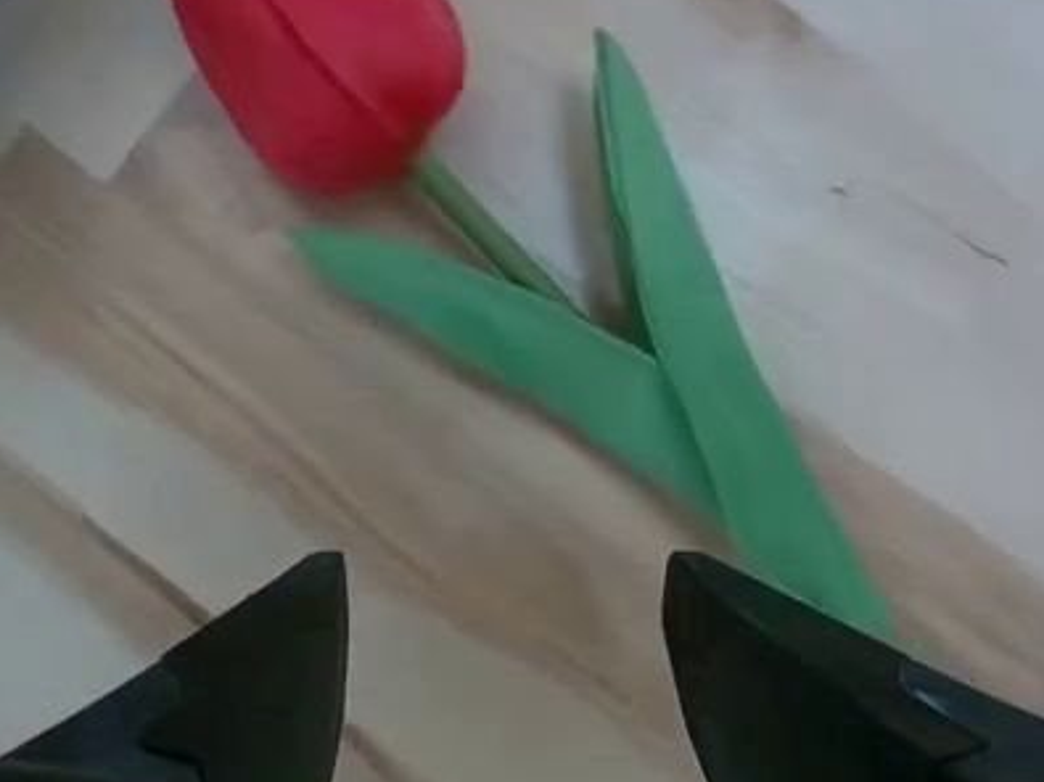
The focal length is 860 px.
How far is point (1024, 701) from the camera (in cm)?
14.4
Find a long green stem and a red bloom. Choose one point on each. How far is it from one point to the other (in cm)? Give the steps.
Long green stem: at (434, 178), depth ≈ 13.6 cm
Red bloom: at (323, 40), depth ≈ 11.2 cm
Difference in the image plane ≈ 1.8 cm
Depth difference = 13.6 - 11.2 = 2.4 cm
Straight-line distance = √(difference in the image plane² + depth difference²) = √(1.8² + 2.4²) = 3.0 cm
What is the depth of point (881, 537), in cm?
14.3
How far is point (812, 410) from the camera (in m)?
0.142
